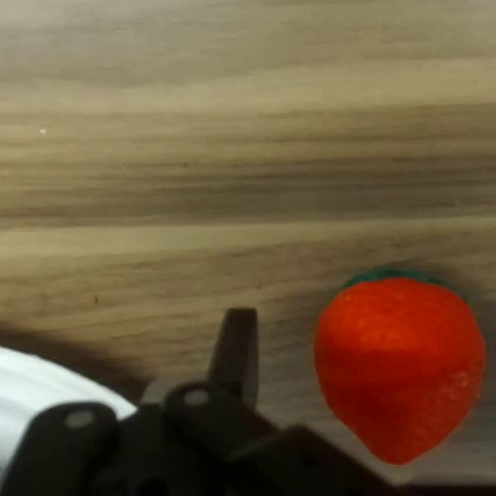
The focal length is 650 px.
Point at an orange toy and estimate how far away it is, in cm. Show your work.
Position in the image: (399, 359)
Edges: (337, 294), (461, 422)
Apparent size = sqrt((461 - 337)^2 + (422 - 294)^2) = 178 px
True size: about 4.5 cm
Depth = focal length * true size / apparent size = 650 * 4.5 / 178 = 16.4 cm
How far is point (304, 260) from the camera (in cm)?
19.0
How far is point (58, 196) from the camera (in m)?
0.184
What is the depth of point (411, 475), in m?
0.212
